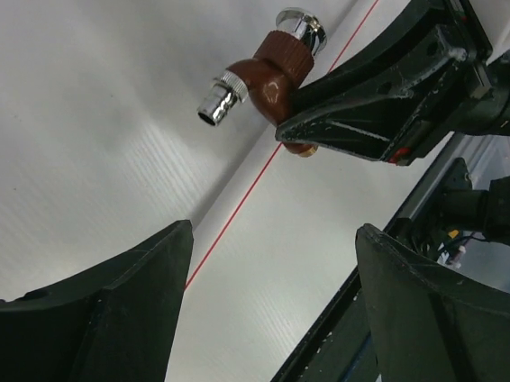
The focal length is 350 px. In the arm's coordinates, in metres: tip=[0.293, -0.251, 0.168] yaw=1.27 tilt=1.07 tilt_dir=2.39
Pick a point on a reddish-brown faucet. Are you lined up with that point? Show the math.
Reddish-brown faucet: pixel (281, 63)
Going straight down, the gripper lands at: (150, 220)
Error right in the picture ≈ 0.047 m
Error up in the picture ≈ 0.101 m
Picture right, in the arm's axes = (cos(yaw), sin(yaw)) = (cos(1.27), sin(1.27)) = (0.296, 0.955)
Picture up, in the arm's axes = (-sin(yaw), cos(yaw)) = (-0.955, 0.296)
Move = error right × picture right + error up × picture up = 0.047 × (0.296, 0.955) + 0.101 × (-0.955, 0.296) = (-0.083, 0.075) m
Target = tip + move = (0.293, -0.251) + (-0.083, 0.075) = (0.210, -0.176) m
Length of the move = √((-0.083)² + 0.075²) = 0.112 m
Lined up (within 0.02 m)? 0.112 ≥ 0.02, so no
